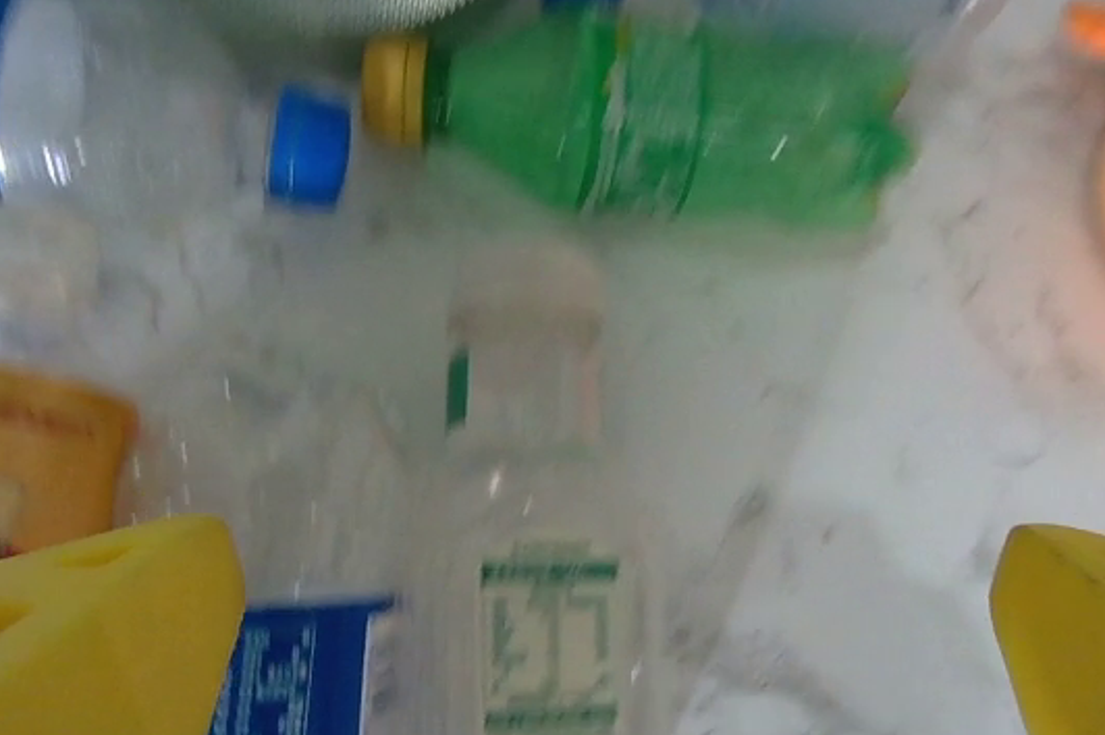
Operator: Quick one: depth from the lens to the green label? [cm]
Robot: 16.3
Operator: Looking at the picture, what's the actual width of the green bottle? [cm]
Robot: 5.2
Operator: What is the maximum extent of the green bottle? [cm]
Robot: 15.6
